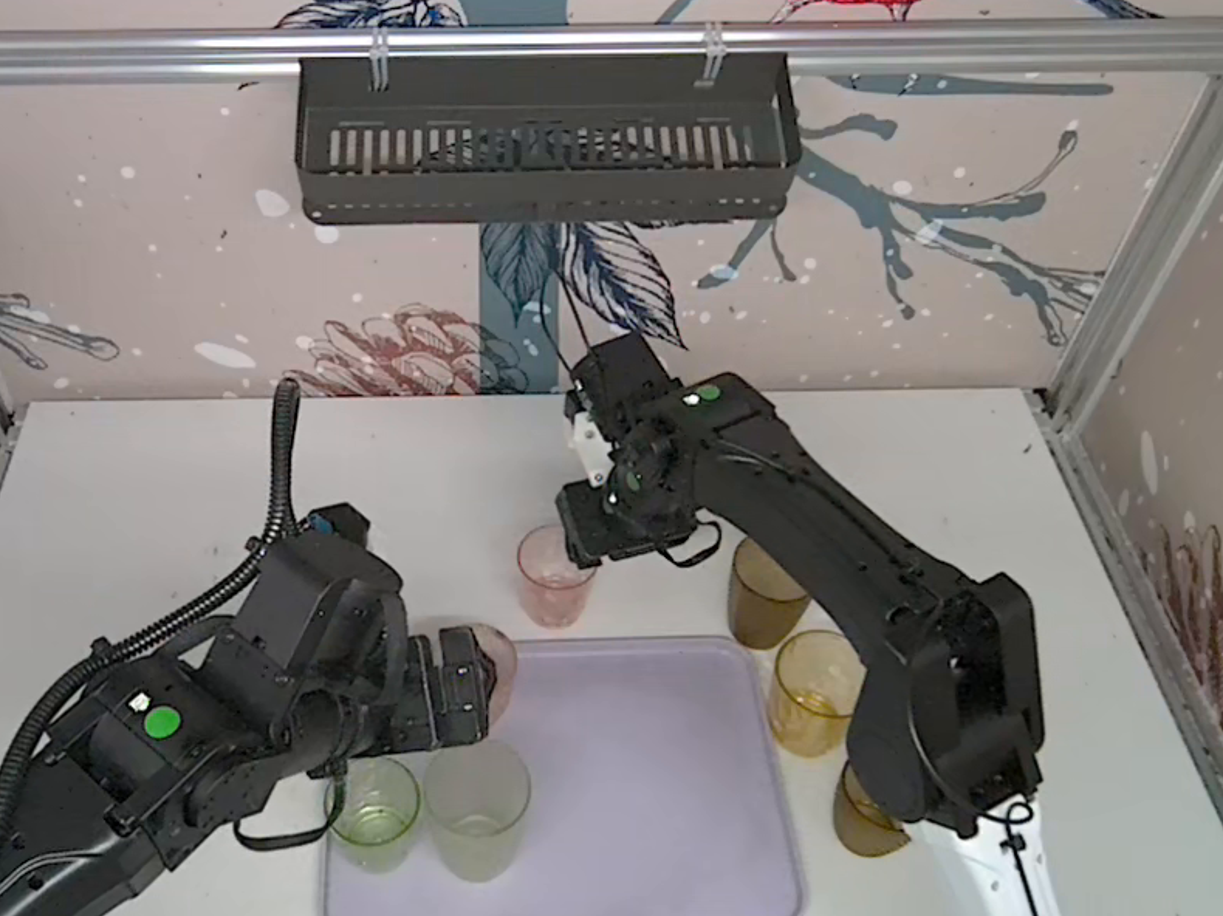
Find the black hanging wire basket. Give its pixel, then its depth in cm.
(434, 141), 107.5 cm
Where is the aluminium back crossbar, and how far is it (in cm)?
(1208, 48), 92.6 cm
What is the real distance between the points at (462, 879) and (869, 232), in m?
0.731
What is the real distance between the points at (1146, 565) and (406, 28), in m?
0.887
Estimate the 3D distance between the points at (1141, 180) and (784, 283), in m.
0.334
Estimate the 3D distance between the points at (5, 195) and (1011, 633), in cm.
94.5
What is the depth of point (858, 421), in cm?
122.8
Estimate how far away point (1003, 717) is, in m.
0.620
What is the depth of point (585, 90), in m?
0.948
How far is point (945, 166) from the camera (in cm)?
105.7
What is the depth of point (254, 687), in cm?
53.0
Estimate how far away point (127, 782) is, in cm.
47.4
